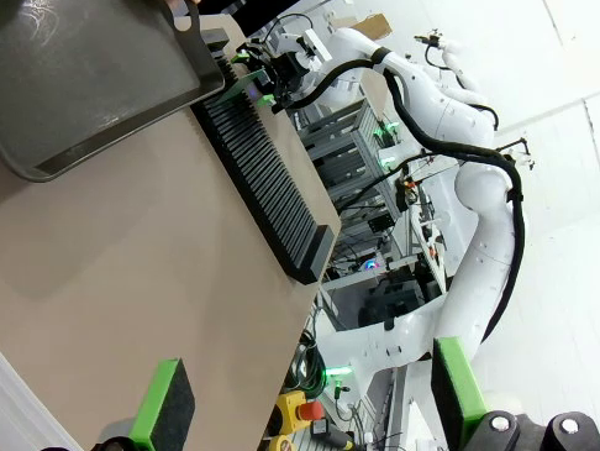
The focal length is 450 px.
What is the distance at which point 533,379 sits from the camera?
9.593 ft

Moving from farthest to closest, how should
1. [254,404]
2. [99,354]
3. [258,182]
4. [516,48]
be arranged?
[516,48] → [258,182] → [254,404] → [99,354]

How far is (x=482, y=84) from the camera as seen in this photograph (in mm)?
3858

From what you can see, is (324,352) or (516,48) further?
(516,48)

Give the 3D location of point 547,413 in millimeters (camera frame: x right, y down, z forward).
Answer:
(1738, 1277, 2593)

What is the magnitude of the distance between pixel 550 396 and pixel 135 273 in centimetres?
321.3

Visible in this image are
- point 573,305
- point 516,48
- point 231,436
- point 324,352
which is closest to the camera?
point 231,436

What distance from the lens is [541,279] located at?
3826mm

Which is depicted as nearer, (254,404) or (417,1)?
(254,404)

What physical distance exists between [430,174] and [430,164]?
0.12 metres

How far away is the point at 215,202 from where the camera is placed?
2.210ft

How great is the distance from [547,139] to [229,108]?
412.9 centimetres

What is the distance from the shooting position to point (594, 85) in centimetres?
353.6

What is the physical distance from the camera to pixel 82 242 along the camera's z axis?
1.382ft

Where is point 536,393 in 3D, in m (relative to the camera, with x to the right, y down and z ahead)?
(1.745, 1.204, 2.804)

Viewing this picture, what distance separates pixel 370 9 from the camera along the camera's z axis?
12.289 ft

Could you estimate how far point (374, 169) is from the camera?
2.55 metres

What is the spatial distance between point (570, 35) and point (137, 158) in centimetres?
429.7

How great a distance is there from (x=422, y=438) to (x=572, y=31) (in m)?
3.86

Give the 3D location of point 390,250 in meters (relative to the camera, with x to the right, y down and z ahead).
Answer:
(0.631, 0.169, 3.067)

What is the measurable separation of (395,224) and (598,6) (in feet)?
9.95

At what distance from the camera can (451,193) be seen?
263.6cm
